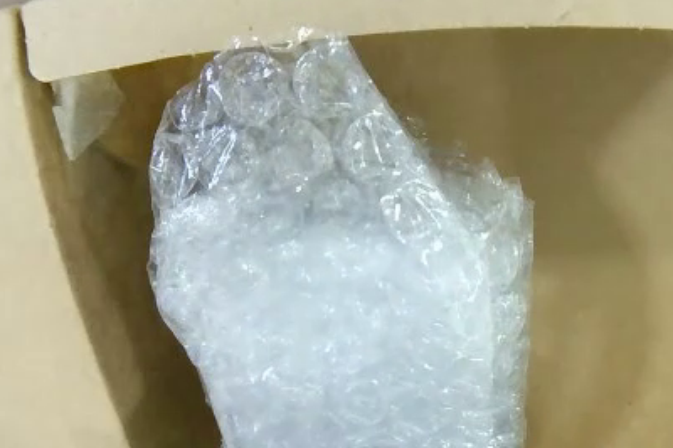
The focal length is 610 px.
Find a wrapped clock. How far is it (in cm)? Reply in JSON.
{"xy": [344, 349], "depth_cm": 9.1}
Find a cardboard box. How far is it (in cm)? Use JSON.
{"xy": [645, 197], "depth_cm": 17.1}
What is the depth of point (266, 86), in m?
0.080
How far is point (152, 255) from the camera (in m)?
0.092
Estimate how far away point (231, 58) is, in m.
0.079
